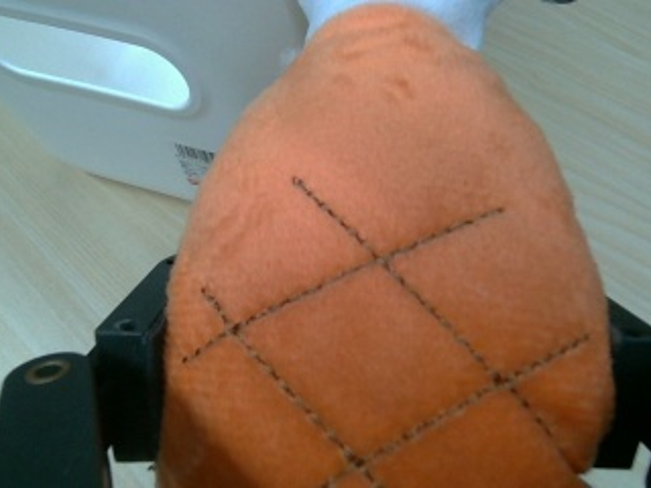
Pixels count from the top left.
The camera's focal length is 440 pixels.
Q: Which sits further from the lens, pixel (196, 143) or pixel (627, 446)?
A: pixel (196, 143)
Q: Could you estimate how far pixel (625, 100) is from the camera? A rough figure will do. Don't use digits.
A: twenty-eight centimetres
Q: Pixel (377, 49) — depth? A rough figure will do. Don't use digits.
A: seven centimetres
